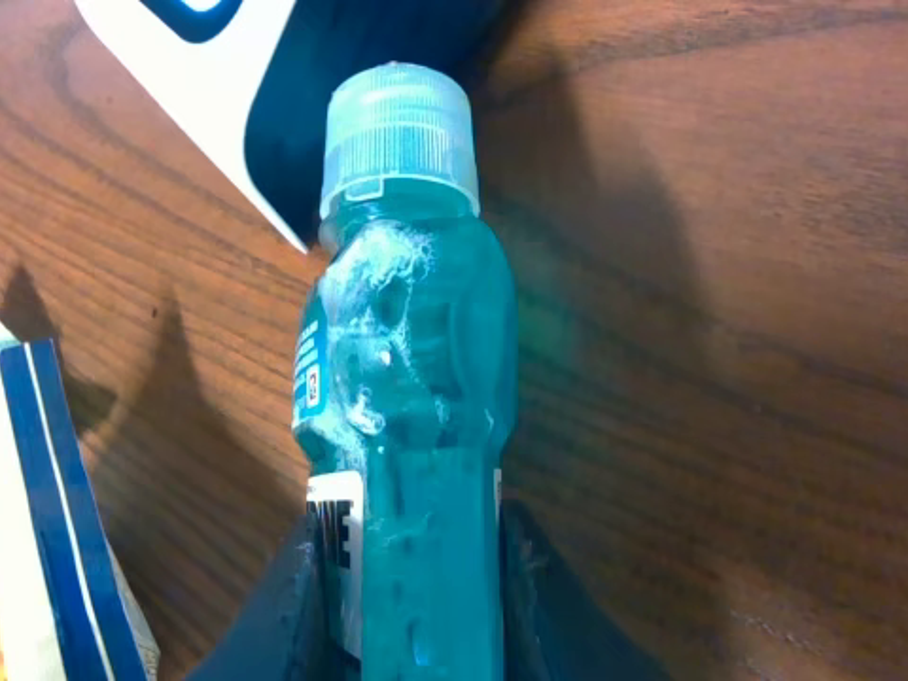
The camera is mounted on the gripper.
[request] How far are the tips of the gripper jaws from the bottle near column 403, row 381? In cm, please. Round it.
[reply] 3
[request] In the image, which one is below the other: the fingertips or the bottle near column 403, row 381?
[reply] the fingertips
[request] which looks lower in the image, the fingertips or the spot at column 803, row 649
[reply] the spot at column 803, row 649
